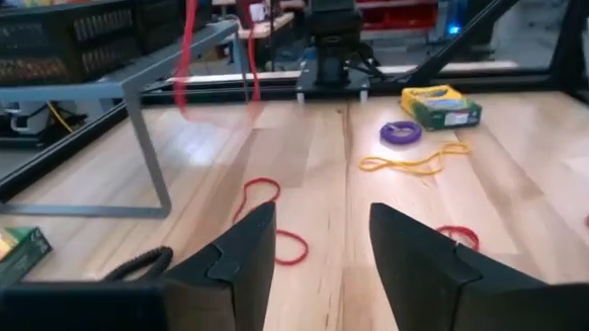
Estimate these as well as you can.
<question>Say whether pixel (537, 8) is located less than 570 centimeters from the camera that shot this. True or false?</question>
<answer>true</answer>
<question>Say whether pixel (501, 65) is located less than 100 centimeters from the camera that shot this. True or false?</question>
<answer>true</answer>
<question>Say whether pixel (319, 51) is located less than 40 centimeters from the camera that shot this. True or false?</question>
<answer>false</answer>
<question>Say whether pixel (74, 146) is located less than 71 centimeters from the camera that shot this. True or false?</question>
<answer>true</answer>
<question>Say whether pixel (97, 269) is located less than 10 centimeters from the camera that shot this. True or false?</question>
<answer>false</answer>
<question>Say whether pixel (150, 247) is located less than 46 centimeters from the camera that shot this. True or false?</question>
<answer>true</answer>
